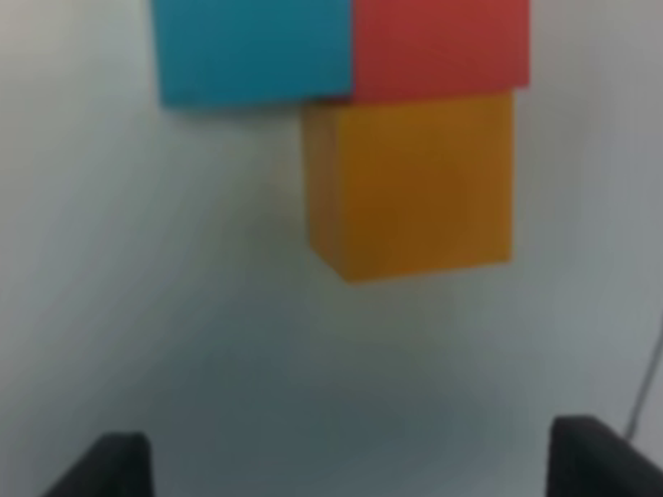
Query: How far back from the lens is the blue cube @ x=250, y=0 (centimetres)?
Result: 16.8 cm.
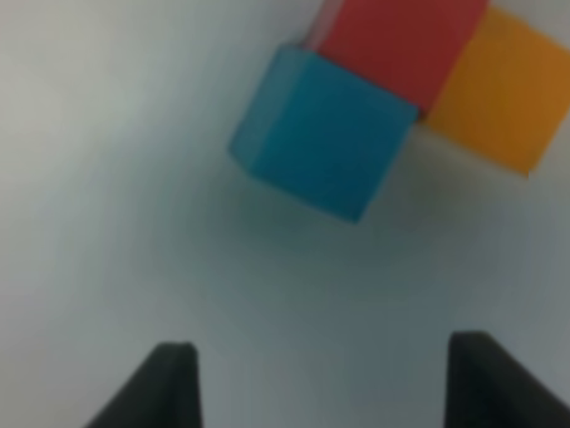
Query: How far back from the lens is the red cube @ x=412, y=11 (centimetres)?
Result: 22.1 cm.
